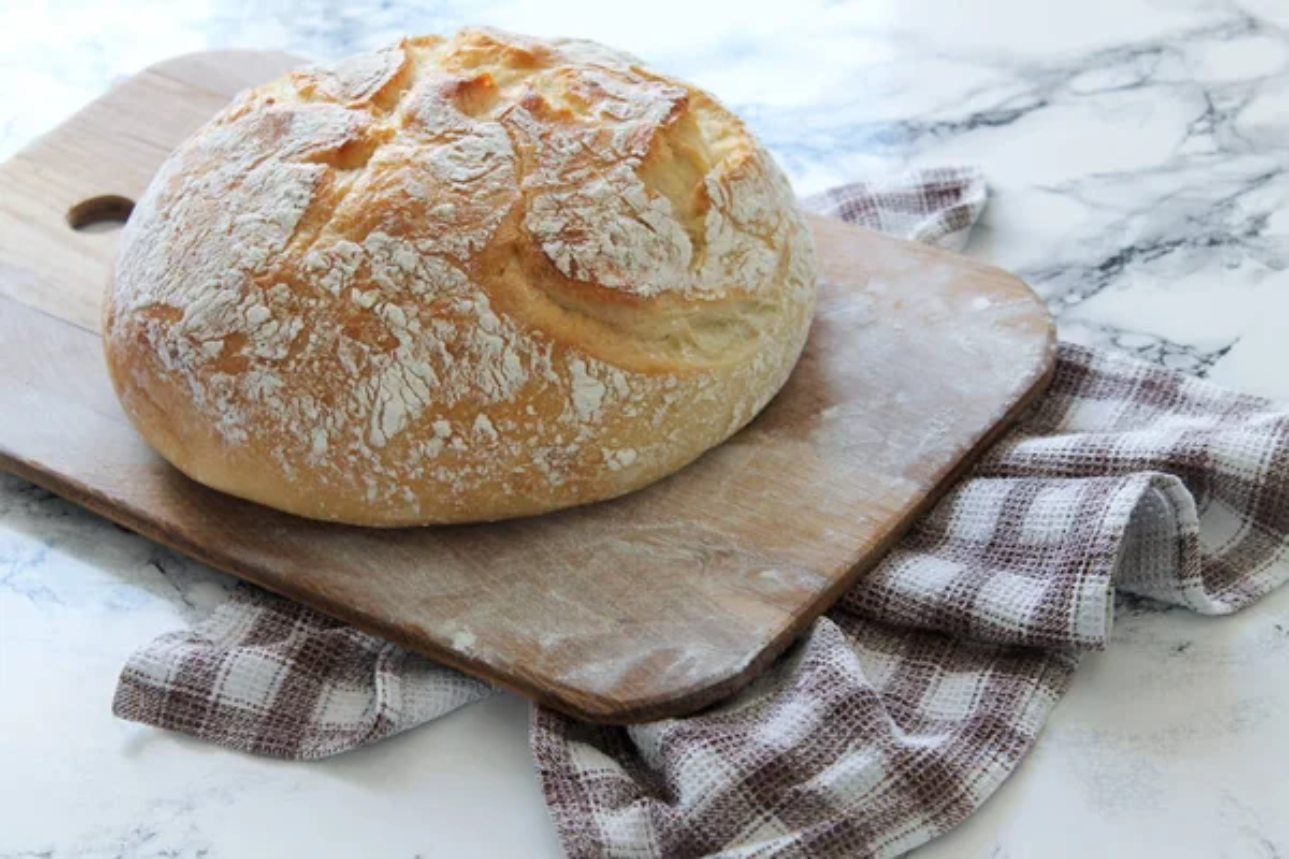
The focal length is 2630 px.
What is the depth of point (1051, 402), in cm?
89.1
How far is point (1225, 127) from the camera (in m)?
1.035
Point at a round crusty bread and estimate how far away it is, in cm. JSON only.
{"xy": [460, 282], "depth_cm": 80.4}
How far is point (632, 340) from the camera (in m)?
0.819
